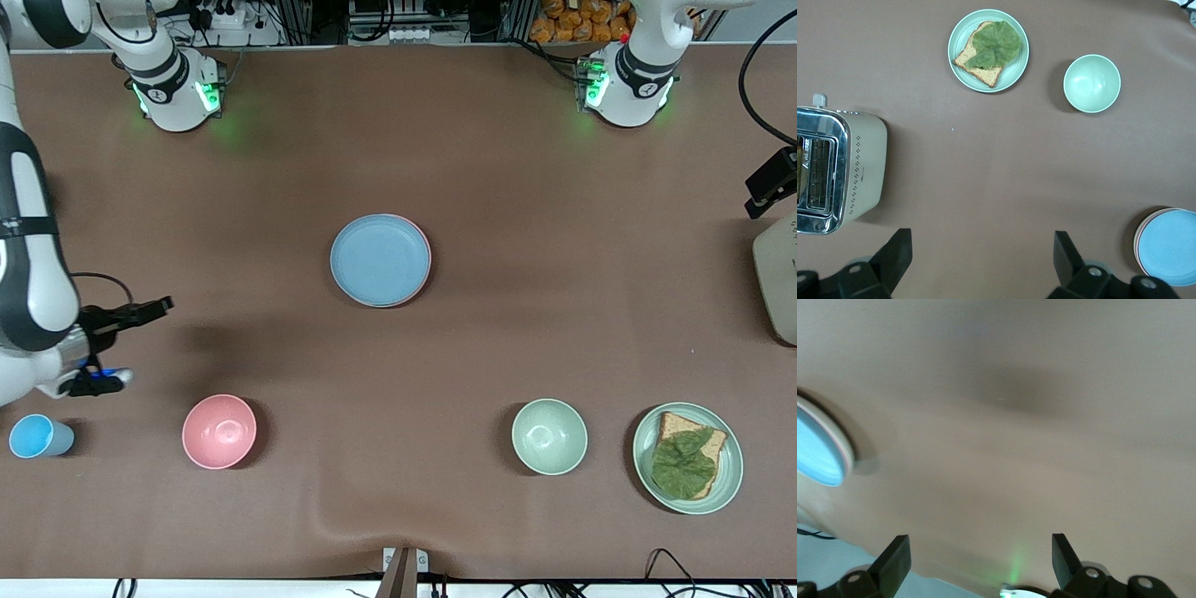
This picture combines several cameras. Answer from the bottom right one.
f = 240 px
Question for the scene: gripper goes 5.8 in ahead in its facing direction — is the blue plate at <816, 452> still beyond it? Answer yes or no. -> Yes.
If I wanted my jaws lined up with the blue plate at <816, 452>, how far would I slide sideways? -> Left: 32.0 cm.
